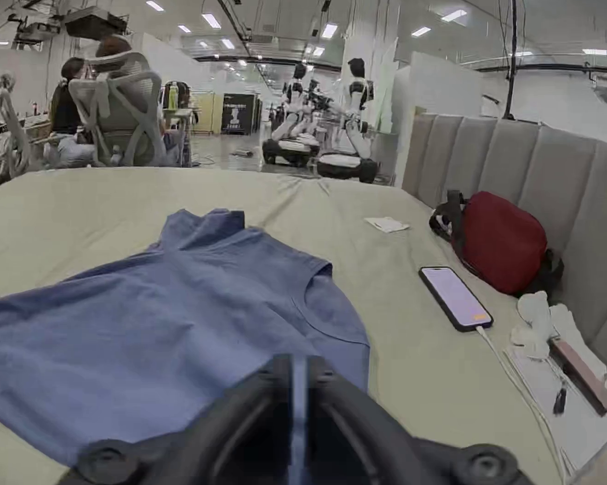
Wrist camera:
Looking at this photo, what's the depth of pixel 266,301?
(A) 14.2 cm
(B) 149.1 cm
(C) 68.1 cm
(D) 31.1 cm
(D) 31.1 cm
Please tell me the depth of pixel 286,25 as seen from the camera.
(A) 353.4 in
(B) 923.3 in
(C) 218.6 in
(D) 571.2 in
(C) 218.6 in
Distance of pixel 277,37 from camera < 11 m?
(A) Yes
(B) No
(A) Yes
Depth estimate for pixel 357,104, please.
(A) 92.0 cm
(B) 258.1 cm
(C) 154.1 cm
(B) 258.1 cm
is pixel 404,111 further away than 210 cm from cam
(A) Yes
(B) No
(A) Yes
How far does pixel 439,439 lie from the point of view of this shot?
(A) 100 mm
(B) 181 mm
(B) 181 mm
